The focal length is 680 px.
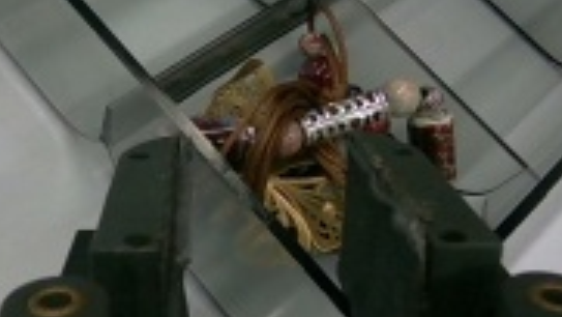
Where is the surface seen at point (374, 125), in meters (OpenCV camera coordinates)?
(0.018, -0.007, 0.138)

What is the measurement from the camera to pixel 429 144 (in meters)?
0.144

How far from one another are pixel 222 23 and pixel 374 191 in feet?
0.317

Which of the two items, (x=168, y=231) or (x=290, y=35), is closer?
(x=168, y=231)

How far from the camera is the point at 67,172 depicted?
0.140m

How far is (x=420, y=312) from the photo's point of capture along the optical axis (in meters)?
0.065

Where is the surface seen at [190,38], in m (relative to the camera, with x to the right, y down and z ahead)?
(-0.022, -0.029, 0.163)

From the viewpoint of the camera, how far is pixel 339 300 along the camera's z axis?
92mm

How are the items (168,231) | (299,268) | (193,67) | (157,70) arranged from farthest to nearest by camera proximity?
1. (157,70)
2. (193,67)
3. (299,268)
4. (168,231)

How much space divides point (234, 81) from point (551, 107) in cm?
9.3

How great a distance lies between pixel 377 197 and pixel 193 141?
0.028 m

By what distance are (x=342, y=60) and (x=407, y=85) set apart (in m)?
0.019

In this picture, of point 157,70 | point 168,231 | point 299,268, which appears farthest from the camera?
point 157,70

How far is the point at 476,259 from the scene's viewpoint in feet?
0.212

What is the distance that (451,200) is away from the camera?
0.242 ft

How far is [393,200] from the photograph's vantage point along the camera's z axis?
78mm

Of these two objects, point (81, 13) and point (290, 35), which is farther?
point (290, 35)

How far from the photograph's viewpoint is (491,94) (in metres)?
0.184

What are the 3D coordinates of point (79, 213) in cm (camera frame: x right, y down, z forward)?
(-4.2, 1.1, 13.7)

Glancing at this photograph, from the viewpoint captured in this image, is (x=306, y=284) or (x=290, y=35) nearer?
(x=306, y=284)

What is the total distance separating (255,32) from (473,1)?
8.3 cm

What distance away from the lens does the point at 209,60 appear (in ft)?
0.452
